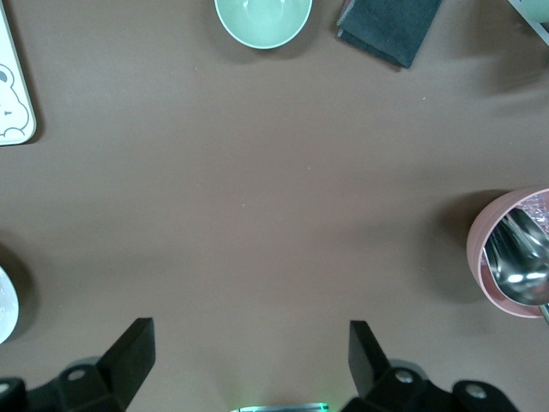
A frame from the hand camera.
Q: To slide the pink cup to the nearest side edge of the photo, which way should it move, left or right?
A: right
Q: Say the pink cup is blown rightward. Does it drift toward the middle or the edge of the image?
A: the edge
